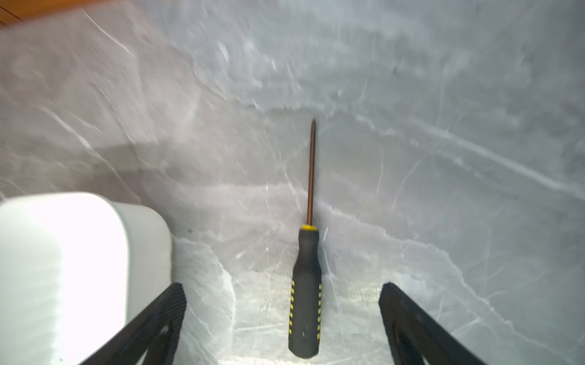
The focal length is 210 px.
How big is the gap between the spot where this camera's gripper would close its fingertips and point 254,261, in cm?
11.1

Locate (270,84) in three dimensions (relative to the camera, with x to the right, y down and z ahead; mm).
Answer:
(-18, -95, 222)

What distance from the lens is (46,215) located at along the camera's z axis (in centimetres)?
21.5

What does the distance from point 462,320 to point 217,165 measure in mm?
251

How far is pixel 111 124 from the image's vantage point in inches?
10.10

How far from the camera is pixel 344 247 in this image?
18.6 centimetres

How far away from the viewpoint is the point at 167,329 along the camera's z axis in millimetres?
80

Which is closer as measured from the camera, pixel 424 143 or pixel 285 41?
pixel 424 143

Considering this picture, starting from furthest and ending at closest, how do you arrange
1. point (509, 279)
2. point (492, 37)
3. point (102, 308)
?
point (102, 308)
point (492, 37)
point (509, 279)

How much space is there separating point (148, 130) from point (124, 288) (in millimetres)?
166

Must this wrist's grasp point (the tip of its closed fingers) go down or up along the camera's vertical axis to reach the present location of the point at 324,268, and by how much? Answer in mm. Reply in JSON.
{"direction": "down", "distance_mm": 27}

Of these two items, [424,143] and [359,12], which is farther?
[359,12]

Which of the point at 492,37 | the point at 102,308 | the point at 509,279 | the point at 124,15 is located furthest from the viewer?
the point at 124,15

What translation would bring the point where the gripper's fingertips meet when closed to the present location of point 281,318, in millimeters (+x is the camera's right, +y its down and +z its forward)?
(-4, 70, 93)

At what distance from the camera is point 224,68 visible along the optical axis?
23.6 centimetres

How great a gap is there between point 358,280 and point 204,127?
0.21 m

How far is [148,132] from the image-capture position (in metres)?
0.24

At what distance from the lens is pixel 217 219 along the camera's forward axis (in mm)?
210

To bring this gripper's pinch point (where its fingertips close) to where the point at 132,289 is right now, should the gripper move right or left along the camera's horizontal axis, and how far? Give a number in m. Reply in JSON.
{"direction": "left", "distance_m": 0.116}

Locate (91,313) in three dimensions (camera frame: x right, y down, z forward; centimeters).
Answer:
(-21.3, 13.8, 22.2)

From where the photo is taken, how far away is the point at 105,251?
23.0 cm

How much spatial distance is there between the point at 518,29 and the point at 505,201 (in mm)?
147

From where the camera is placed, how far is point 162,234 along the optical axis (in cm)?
19.9

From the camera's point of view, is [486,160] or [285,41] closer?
[486,160]

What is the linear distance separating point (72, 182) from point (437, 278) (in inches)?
16.06

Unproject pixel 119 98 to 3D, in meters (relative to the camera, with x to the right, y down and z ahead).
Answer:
(-0.213, -0.094, 0.260)

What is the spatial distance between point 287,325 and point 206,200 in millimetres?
136
